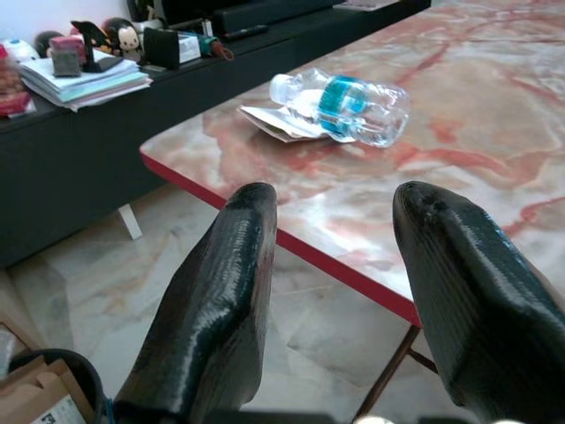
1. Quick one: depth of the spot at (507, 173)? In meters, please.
Approximately 0.277 meters.
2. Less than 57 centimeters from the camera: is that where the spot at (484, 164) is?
yes
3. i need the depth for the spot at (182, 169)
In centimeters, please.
It's roughly 31.6 centimeters from the lens.
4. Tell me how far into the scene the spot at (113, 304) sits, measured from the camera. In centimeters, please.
About 107.2 centimeters from the camera.
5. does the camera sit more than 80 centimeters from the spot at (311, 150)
no
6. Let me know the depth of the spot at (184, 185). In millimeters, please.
317 millimeters or so.
